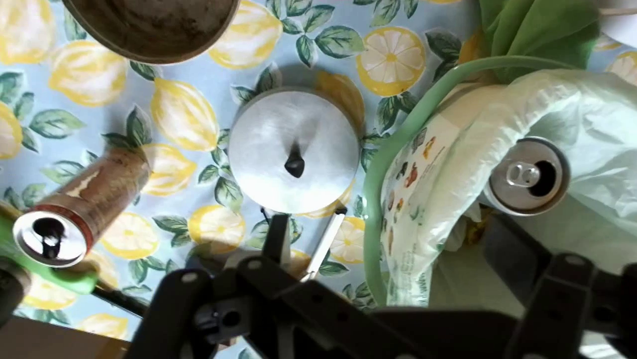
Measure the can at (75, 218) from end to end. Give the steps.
Real size ≈ 15.3 cm
Edge pixels: (27, 255), (148, 164)
Apparent size = sqrt((148 - 27)^2 + (255 - 164)^2) = 151 px
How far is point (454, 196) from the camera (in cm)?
24.7
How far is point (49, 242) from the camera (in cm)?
30.1
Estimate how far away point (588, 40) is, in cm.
39.7
